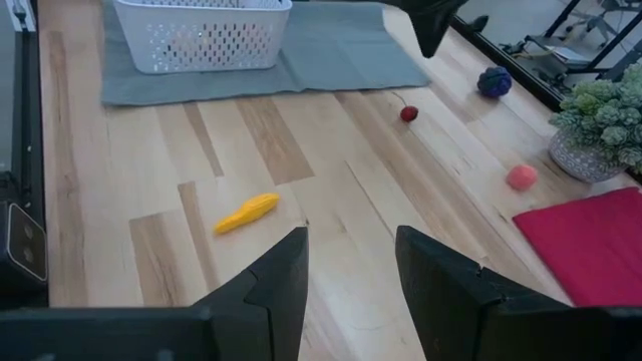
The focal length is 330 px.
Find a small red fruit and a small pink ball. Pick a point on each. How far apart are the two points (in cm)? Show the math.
Small red fruit: pixel (408, 113), depth ~ 44.2 cm
Small pink ball: pixel (523, 174), depth ~ 40.0 cm
Offset across the image ~ 15.6 cm
Depth offset = 44.2 - 40.0 = 4.2 cm
Distance = sqrt(offset across the image**2 + depth offset**2) = sqrt(15.6**2 + 4.2**2) = 16.2 cm
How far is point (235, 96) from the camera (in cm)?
39.2
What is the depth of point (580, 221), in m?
0.392
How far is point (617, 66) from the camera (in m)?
2.697
